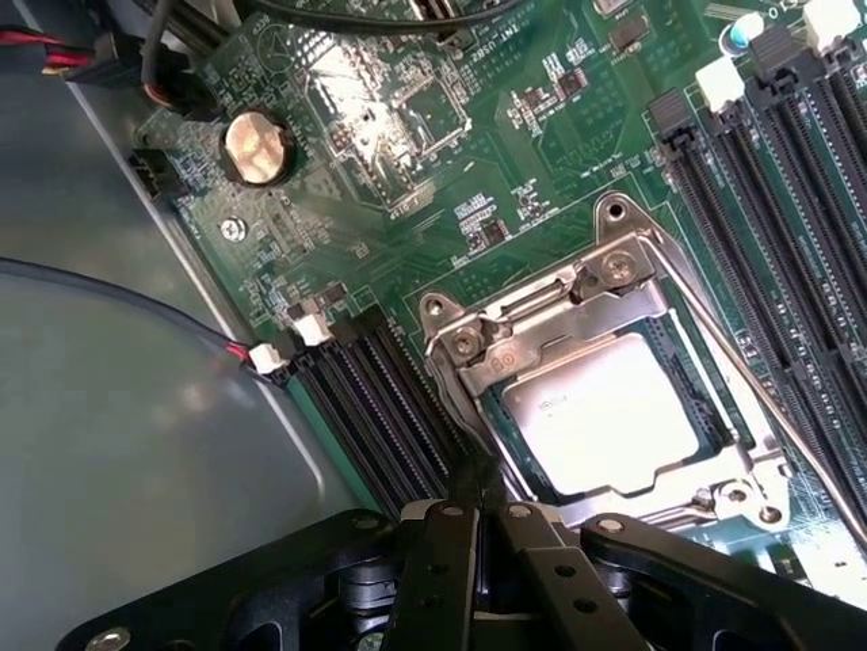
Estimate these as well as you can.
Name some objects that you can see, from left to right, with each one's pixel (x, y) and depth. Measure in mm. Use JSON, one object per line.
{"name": "black cable connector", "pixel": [117, 61], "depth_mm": 129}
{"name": "black cable", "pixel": [159, 25], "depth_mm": 128}
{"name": "black cable connector", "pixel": [160, 181], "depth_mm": 164}
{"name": "black cable connector", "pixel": [190, 96], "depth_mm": 149}
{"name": "black cable", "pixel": [199, 45], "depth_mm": 163}
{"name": "black cable", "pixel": [201, 22], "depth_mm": 163}
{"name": "black cable", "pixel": [344, 23], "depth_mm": 117}
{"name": "green motherboard", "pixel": [466, 170], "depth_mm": 144}

